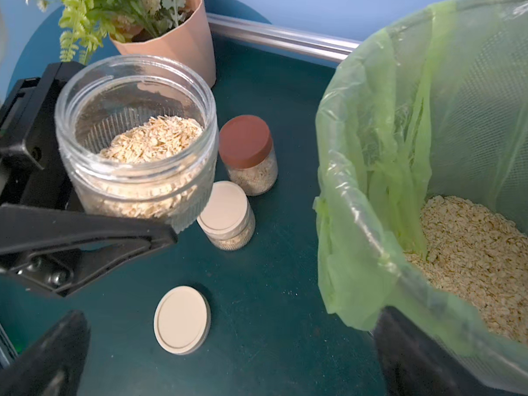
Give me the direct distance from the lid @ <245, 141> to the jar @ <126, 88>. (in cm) ~28.5 centimetres
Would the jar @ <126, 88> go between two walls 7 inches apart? yep
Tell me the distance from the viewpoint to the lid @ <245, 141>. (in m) ~0.434 metres
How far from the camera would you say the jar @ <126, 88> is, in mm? ~162 millimetres
